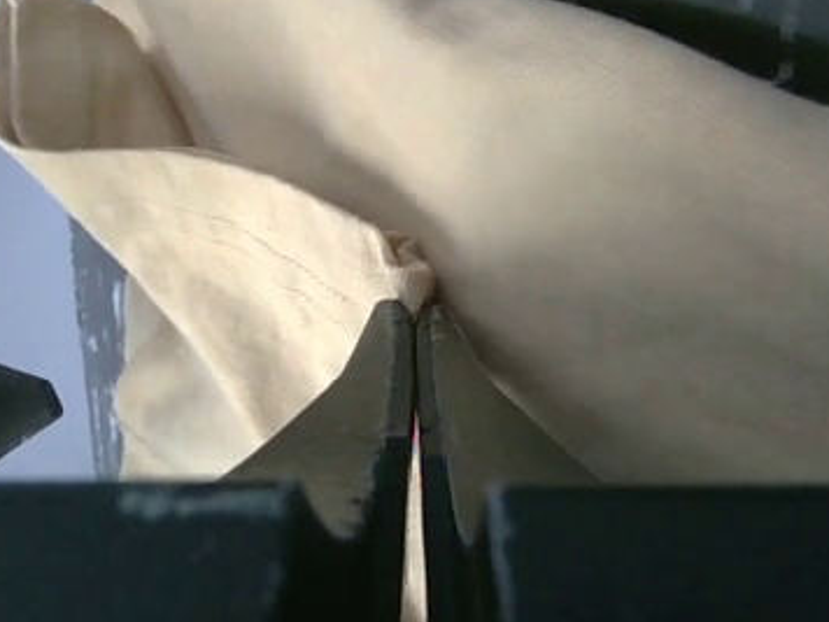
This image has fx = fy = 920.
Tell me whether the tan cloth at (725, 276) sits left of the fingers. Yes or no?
no

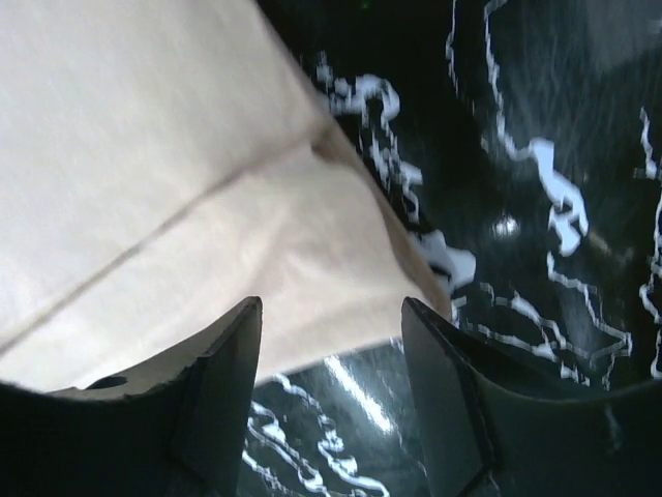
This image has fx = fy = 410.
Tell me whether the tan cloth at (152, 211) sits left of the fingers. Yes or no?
yes

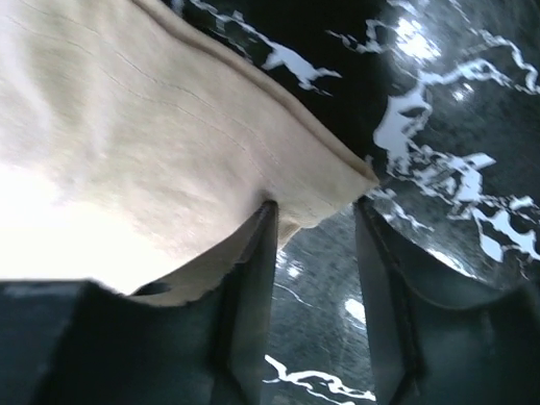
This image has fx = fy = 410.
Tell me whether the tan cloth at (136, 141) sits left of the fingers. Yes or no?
yes

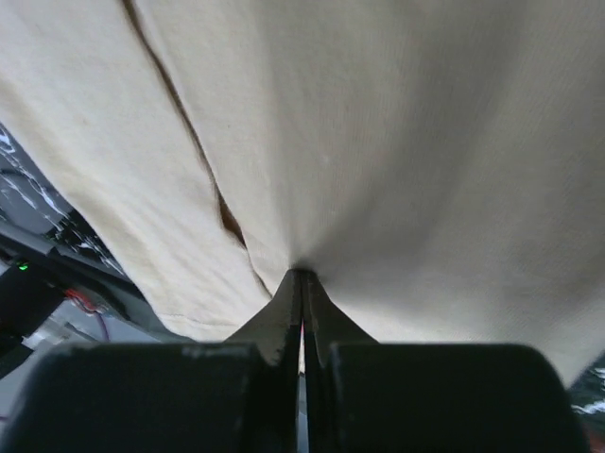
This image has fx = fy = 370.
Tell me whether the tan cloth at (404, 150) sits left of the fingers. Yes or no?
no

